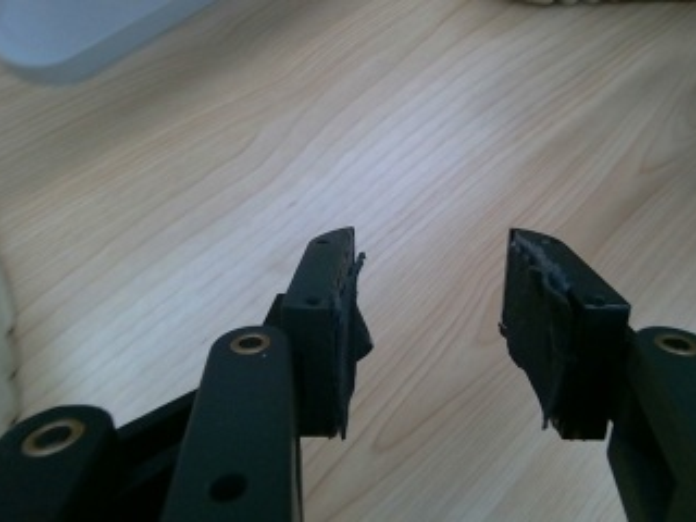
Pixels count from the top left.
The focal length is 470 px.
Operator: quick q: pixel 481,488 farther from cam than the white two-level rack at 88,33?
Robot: no
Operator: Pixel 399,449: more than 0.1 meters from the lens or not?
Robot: yes
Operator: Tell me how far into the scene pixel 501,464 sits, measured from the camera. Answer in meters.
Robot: 0.175
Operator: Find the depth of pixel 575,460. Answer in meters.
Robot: 0.178
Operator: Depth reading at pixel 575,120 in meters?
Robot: 0.230
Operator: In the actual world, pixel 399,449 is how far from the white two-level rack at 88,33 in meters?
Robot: 0.209
